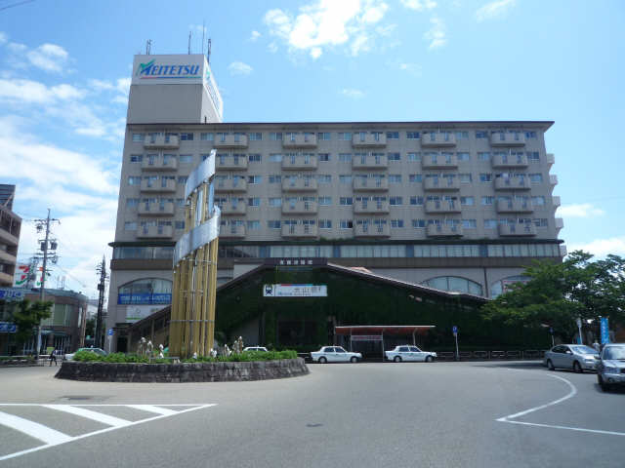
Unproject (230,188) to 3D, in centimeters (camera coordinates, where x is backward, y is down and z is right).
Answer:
(-5488, -554, -995)

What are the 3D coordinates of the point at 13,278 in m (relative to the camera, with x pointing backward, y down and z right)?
(-58.41, 5.77, -38.86)

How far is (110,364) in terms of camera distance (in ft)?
56.0

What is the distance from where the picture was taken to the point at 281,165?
56.3m

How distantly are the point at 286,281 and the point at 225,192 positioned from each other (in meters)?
18.9

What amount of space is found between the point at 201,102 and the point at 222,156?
7806 millimetres

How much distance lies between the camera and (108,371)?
17.0m

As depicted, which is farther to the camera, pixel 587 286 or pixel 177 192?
pixel 177 192

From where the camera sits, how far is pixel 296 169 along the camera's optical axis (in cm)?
5612

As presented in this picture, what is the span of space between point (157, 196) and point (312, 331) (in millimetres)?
27269

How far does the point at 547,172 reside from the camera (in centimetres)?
5659

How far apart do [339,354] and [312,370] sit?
32.5 ft

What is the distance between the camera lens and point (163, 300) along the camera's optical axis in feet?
164

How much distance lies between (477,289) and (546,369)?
25875 mm

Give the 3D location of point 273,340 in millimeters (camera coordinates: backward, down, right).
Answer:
(-39750, 9449, -3409)

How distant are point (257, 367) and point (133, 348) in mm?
31068

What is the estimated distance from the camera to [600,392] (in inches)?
507

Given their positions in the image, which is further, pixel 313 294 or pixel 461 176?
pixel 461 176

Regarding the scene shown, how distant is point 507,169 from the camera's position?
56344 mm

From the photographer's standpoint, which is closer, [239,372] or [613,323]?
[239,372]

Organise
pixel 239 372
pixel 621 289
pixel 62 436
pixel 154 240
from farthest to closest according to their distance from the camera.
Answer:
pixel 154 240 → pixel 621 289 → pixel 239 372 → pixel 62 436

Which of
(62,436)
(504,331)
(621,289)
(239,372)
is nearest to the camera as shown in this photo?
(62,436)

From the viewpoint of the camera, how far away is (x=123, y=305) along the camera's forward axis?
5000 centimetres
